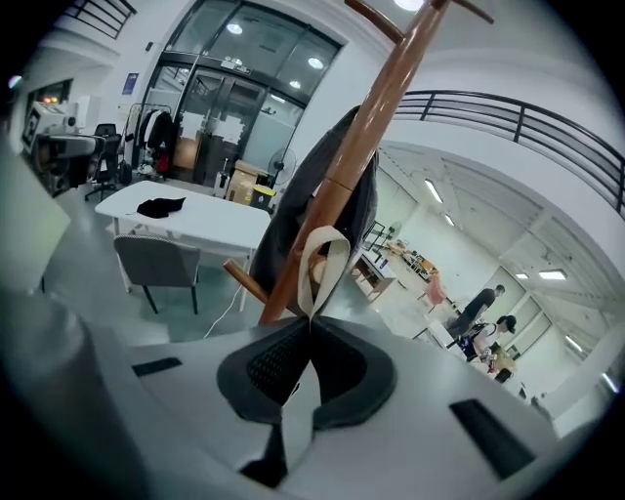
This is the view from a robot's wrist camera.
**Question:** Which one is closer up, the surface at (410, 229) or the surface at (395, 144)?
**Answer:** The surface at (395, 144).

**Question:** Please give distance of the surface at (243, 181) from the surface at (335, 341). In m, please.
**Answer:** Approx. 3.32 meters.

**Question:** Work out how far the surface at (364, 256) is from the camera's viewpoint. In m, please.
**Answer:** Approx. 2.32 meters.

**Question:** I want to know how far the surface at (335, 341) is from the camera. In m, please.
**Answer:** Approx. 0.08 meters.

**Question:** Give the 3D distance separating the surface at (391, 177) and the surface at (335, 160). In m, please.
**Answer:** Approx. 5.48 meters.

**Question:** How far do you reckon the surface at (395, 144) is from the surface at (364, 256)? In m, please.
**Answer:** Approx. 2.12 meters.

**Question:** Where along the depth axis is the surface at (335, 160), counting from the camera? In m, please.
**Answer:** Approx. 0.12 meters.

